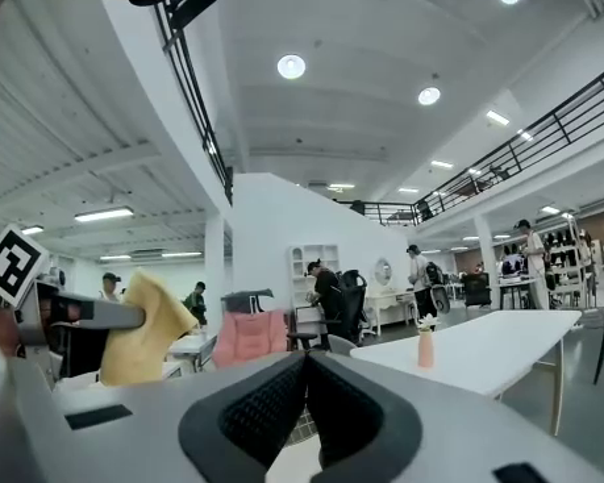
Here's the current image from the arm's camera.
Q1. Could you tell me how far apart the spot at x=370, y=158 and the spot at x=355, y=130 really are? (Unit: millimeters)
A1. 1438 mm

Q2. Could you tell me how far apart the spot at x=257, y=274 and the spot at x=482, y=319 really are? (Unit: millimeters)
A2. 3343 mm

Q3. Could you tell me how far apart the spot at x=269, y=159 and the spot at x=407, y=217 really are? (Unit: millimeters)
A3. 5382 mm

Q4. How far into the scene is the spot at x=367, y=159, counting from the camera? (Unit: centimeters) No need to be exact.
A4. 708 cm

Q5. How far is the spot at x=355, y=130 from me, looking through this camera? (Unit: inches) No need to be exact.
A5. 234 in

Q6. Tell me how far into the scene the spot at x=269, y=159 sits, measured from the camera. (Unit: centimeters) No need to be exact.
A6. 699 cm

